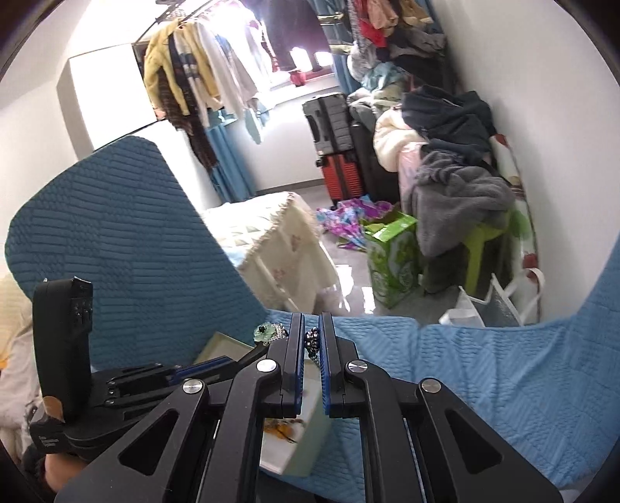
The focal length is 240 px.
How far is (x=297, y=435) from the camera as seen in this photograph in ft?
1.024

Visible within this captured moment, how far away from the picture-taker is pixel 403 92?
96.2 centimetres

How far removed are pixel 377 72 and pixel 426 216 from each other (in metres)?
1.006

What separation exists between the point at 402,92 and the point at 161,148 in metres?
2.056

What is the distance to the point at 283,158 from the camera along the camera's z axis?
7.250 feet

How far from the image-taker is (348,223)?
4.537 ft

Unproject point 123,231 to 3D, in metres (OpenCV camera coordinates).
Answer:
(-0.291, -0.043, 0.292)

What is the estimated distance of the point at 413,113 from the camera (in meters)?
0.748

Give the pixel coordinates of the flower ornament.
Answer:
(267,333)

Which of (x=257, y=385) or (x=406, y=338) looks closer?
(x=257, y=385)

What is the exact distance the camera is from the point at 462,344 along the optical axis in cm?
34.1

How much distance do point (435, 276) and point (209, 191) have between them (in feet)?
7.594

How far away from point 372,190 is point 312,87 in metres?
1.042

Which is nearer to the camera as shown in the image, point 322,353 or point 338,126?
point 322,353

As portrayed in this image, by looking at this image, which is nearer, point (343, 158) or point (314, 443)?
point (314, 443)

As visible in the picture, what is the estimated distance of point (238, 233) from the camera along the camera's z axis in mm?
640

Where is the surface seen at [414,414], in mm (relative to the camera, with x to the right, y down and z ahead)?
(35, 51, 60)

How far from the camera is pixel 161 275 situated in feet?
1.143
